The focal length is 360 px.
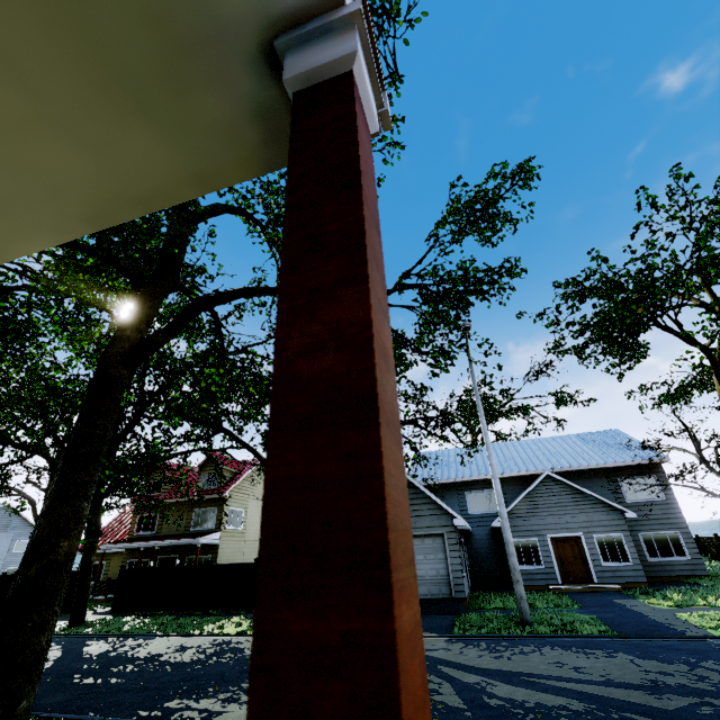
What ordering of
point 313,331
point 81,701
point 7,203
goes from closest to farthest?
point 313,331 → point 7,203 → point 81,701

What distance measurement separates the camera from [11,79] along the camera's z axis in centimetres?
86

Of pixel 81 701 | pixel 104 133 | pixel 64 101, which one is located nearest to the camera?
pixel 64 101

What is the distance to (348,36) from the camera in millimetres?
739

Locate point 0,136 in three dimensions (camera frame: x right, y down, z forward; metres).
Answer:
(-0.97, -0.60, 0.97)

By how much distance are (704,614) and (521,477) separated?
39.7 ft

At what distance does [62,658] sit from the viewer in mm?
10734

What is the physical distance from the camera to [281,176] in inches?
532

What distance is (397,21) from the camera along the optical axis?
349 inches

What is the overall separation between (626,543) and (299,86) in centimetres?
2393

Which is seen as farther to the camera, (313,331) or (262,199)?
(262,199)

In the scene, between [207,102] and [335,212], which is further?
[207,102]

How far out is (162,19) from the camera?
2.55 ft

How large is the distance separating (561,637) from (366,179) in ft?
45.3

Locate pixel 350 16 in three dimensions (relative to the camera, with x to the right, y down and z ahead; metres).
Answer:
(-0.02, -0.72, 0.75)

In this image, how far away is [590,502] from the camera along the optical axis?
19.2 meters

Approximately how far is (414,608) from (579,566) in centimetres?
2333

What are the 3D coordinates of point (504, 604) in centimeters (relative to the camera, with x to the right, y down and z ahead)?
(589, 997, 1467)

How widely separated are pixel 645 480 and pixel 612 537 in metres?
5.41

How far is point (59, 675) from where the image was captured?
908 centimetres

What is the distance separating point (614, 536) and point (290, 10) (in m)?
23.9

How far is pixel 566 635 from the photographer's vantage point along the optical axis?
1024 cm

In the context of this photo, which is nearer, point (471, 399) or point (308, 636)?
point (308, 636)
